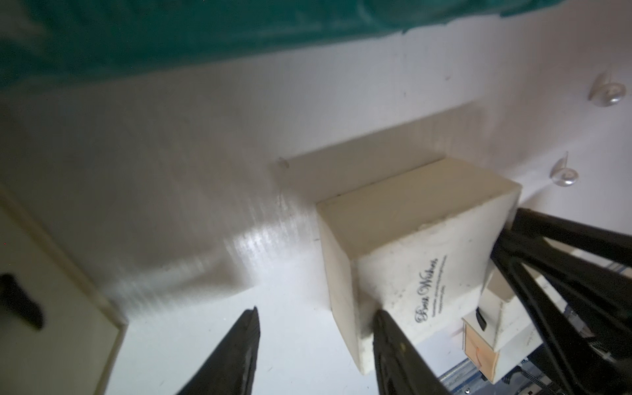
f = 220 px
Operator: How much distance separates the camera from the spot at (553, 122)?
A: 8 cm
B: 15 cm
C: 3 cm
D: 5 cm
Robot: B
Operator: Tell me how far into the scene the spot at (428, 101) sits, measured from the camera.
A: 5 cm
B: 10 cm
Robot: B
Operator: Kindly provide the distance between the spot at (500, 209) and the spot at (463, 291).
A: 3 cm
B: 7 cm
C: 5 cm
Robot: C
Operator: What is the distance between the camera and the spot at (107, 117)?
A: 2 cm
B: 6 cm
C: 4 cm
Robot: B
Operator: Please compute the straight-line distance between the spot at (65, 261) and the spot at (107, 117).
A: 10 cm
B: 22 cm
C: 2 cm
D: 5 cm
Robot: D
